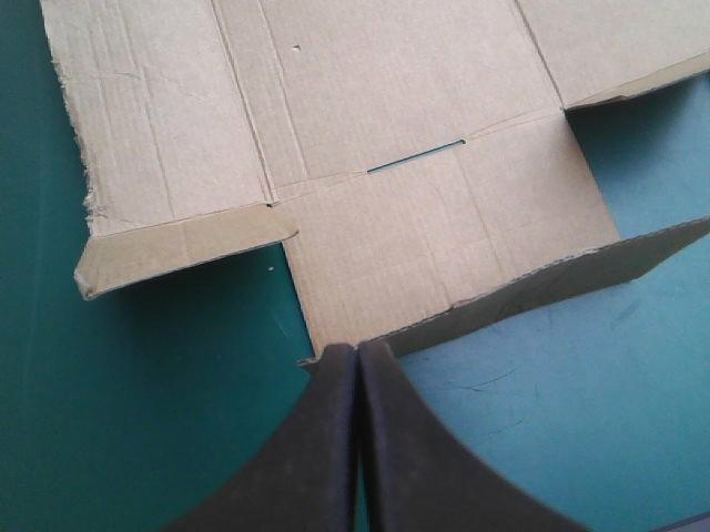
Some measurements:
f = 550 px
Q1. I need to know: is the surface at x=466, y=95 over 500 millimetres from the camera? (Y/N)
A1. N

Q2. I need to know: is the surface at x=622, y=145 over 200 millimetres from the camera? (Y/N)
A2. Y

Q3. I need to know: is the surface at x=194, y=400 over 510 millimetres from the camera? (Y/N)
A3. N

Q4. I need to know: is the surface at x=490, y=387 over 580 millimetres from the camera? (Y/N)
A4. N

